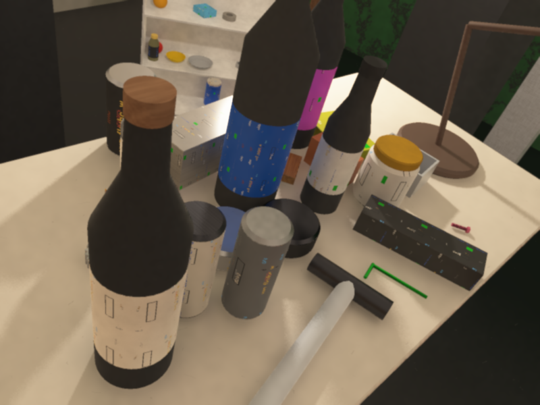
- Checking: how far is the bottle located at x=140, y=245 from the hex key located at x=393, y=278?
A) 30.6 inches
B) 15.9 inches
- B
- Checking: how far is the point at x=136, y=313 from the can located at x=256, y=261?
A) 2.9 inches
B) 5.3 inches
- B
- Checking: how far is the point at x=136, y=340 from the point at x=347, y=146?
A) 14.1 inches
B) 90.6 inches
C) 48.7 inches
D) 26.2 inches
- A
